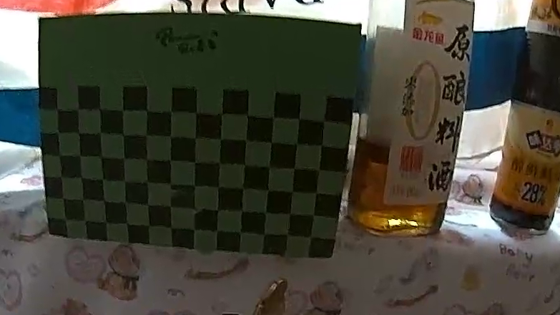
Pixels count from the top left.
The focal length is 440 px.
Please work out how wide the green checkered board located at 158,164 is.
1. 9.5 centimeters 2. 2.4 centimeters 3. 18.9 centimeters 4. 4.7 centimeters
1

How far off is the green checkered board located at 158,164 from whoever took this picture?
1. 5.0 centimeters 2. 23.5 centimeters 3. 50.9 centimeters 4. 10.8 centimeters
2

